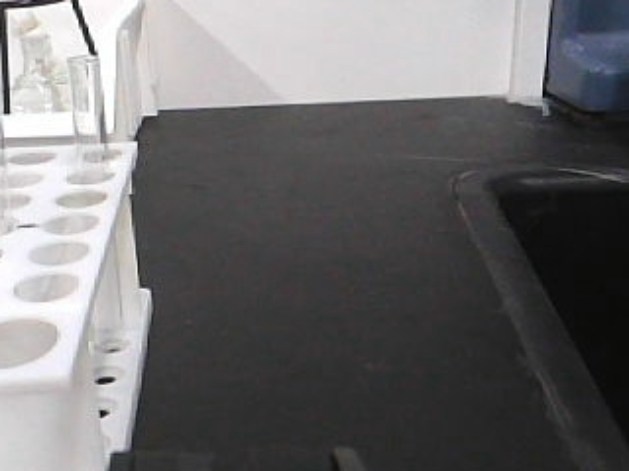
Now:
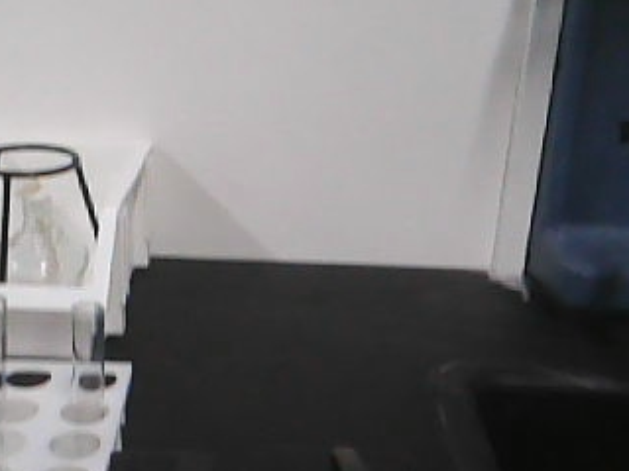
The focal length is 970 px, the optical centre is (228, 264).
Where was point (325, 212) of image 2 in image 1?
[334, 47]
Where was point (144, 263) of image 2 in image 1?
[152, 113]
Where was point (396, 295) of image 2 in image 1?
[411, 120]
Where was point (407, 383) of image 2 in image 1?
[427, 187]
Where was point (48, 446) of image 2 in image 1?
[54, 201]
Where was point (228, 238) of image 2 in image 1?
[237, 83]
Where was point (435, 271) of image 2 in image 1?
[451, 99]
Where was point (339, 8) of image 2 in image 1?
out of view
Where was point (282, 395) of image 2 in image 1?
[298, 205]
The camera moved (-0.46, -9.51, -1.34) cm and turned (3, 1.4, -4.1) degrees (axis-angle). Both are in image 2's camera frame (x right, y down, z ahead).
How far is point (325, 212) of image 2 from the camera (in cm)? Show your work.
Same point in image 1: (334, 47)
Lens distortion: small
Corrected for the turn = (334, 47) rotated by (-3, -1.4, 4.1) degrees = (322, 107)
Shift in y = 107 - 212 = -105 px
Pixels from centre = 107 - 264 = -157 px
Depth = (focal length · move down - pixels from centre · move ahead) / shift = (970 · (-9.51) - (-157) · (-1.34)) / (-105) = (-9224.7 - 210.38) / (-105) = -9435.08 / (-105) = 89.9 cm
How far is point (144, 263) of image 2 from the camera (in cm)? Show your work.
Same point in image 1: (152, 113)
Lens distortion: small
Corrected for the turn = (152, 113) rotated by (-3, -1.4, 4.1) degrees = (138, 158)
Shift in y = 158 - 263 = -105 px
Pixels from centre = 158 - 264 = -106 px
Depth = (focal length · move down - pixels from centre · move ahead) / shift = (970 · (-9.51) - (-106) · (-1.34)) / (-105) = (-9224.7 - 142.04) / (-105) = -9366.74 / (-105) = 89.2 cm
